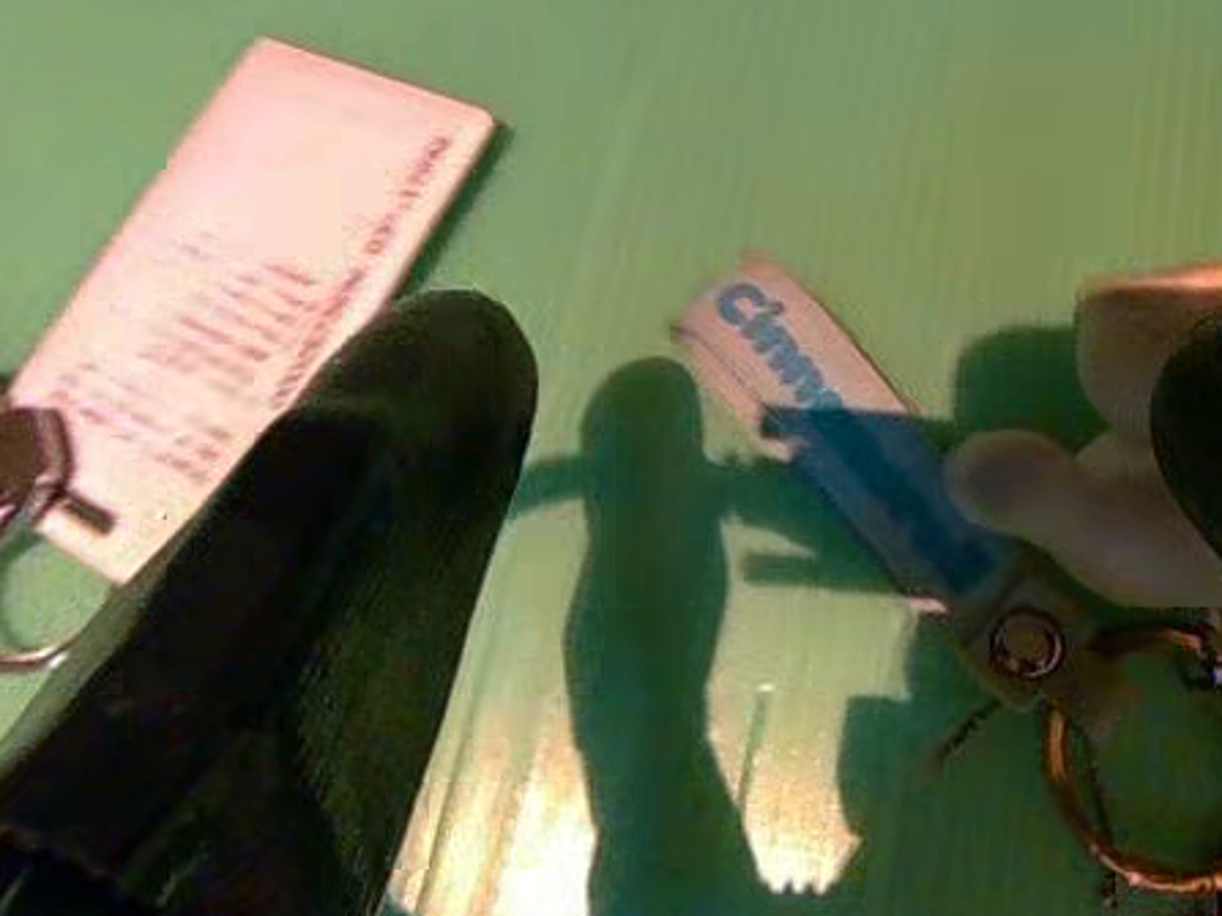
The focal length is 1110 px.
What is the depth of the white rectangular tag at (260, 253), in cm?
14.7
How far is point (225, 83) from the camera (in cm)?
17.0
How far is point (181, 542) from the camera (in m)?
0.064
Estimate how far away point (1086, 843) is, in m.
0.114
